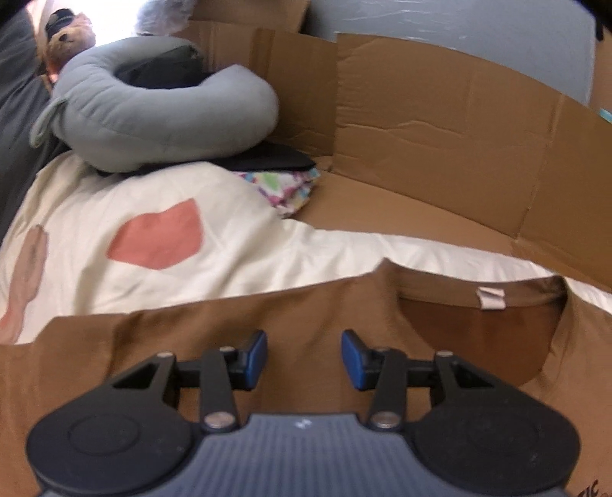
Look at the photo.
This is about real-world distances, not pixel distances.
**What's the spatial distance between the point at column 307, row 62 and the point at column 179, row 279?**
34.1 cm

**Please determine how far apart the point at column 511, row 307 and the point at column 198, row 70 are.**
44.8 cm

**Find the distance between the point at column 388, row 110 and the point at column 122, row 119.**
32.2 cm

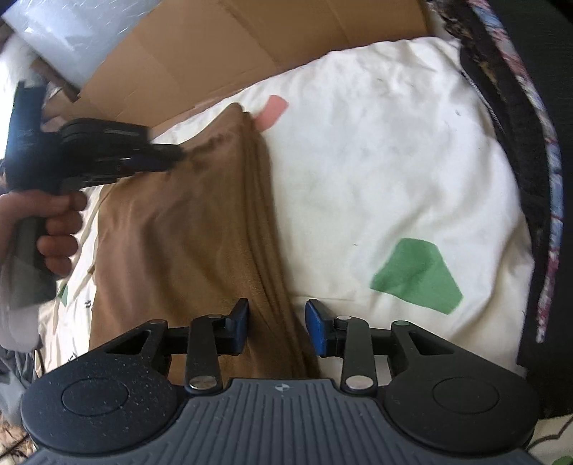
**What's the spatial distance between the point at column 475, row 95 and the point at column 493, row 276?**
15.0 cm

**Please determine how far apart the point at column 172, row 33 and the point at column 76, row 106 are.**
43.3 cm

**Find the distance between the point at column 127, row 49 and the point at column 61, row 182.**
39.0 cm

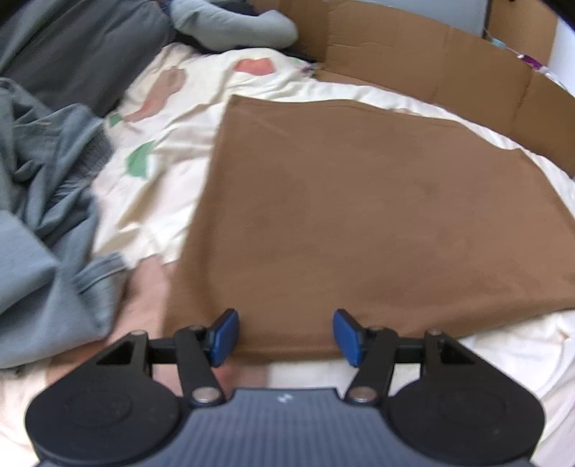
**What's the spatial distance between the point at column 375, row 179 and the point at column 320, row 54?**
55.3 cm

**Please determine how far apart the point at column 143, row 299 and the point at column 379, row 309 are.**
17.5 cm

**Find the distance between the point at column 441, row 145 and the point at column 418, row 165.**
9.0 cm

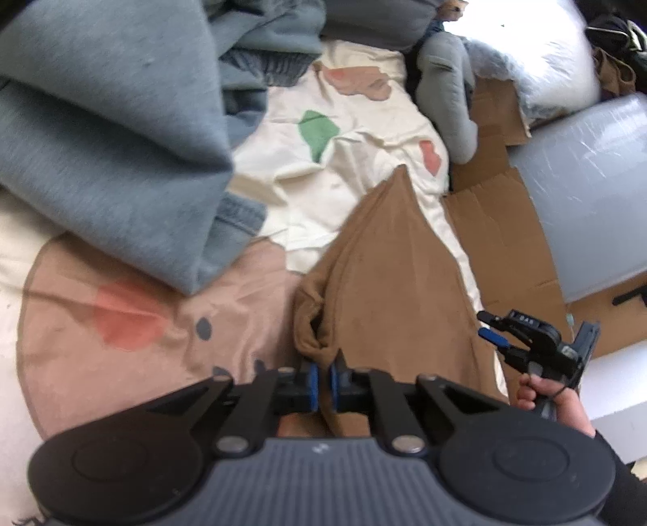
**What's the spatial distance between the point at column 418, row 333 and the point at column 345, row 227?**
12.7 cm

**Please determine how far apart the point at column 372, row 41 and the point at column 168, row 287 are.**
50.6 cm

**Find the distance between the point at column 529, row 117 and the point at column 436, row 77.**
31.5 cm

